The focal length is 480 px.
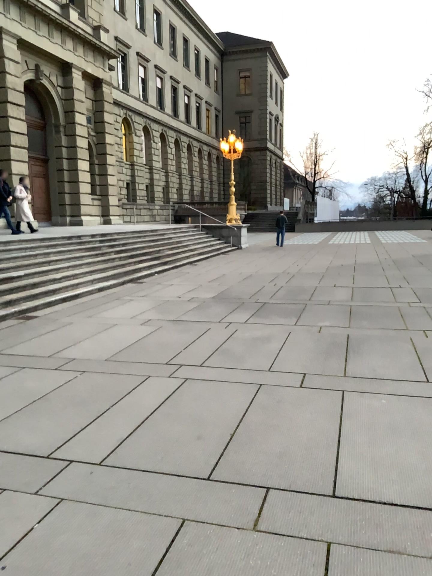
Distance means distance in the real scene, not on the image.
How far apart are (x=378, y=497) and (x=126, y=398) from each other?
232 cm

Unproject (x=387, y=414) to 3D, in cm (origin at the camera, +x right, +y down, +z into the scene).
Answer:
(135, 104, 377)

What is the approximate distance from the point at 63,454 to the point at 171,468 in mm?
775

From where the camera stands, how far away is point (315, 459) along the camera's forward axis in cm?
311

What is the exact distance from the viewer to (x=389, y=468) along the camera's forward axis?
2.98 metres

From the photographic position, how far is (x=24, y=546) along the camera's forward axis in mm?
2361

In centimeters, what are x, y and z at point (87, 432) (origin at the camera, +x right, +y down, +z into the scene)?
(-95, 112, 358)

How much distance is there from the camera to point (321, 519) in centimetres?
249

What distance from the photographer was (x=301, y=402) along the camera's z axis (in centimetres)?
405

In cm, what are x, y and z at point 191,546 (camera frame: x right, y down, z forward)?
(-12, 128, 232)

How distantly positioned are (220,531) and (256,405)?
1658 millimetres

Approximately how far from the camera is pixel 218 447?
330cm

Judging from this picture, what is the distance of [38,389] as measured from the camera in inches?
178

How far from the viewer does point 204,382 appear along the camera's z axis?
182 inches

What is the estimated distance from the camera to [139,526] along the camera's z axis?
8.11 ft
